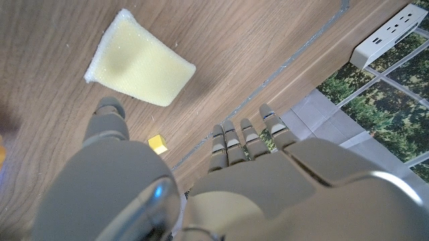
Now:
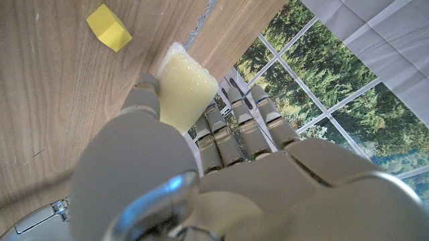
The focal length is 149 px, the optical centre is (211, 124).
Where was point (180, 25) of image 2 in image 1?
[196, 137]
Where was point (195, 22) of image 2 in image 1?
[205, 135]
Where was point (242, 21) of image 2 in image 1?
[240, 132]
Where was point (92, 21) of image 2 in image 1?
[150, 142]
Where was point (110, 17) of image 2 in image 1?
[160, 142]
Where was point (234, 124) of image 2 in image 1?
hidden
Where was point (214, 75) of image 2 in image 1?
hidden
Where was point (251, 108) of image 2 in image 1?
hidden
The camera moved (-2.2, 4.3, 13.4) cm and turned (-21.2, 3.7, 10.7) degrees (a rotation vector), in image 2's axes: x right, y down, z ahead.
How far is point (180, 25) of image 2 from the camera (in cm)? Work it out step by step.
Same point in image 1: (196, 137)
Lens distortion: small, but non-square pixels can throw off triangulation
Estimated depth ≈ 23.4 cm
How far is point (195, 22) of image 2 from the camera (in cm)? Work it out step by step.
Same point in image 1: (205, 135)
Lens distortion: small, but non-square pixels can throw off triangulation
Estimated depth ≈ 24.9 cm
